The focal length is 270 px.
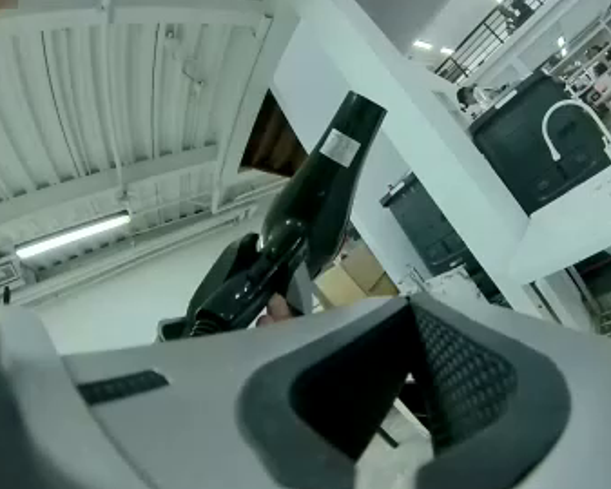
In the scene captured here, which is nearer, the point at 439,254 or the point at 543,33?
the point at 439,254

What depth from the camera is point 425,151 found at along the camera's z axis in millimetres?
995

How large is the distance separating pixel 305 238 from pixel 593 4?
6.695m

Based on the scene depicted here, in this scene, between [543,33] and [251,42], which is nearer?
[251,42]

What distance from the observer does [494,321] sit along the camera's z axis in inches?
2.90

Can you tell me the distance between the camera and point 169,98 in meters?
2.163

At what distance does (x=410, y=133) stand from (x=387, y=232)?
0.900 metres

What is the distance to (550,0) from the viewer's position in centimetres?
235.2

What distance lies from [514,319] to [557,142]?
1.363 metres

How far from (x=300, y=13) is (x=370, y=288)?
5.854ft

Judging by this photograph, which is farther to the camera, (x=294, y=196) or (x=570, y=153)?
(x=570, y=153)

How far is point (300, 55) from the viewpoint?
5.751 feet

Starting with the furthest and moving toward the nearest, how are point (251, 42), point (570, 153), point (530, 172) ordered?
point (251, 42)
point (530, 172)
point (570, 153)

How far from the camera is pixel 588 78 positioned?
2.494 meters

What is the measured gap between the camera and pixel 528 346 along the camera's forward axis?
0.058 meters

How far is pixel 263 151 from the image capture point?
334.1cm

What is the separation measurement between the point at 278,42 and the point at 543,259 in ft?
6.866

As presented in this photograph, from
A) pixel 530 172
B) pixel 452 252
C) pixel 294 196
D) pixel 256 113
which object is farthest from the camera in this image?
pixel 256 113

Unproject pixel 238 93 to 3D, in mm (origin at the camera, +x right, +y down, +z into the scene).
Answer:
(-629, -1198, 2150)

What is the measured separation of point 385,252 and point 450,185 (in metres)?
0.952

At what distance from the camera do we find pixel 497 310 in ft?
0.257

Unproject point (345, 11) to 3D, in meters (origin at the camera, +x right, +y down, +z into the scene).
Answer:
(0.108, -1.117, 1.039)

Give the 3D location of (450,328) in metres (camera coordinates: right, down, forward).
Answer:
(0.042, 0.028, 0.078)
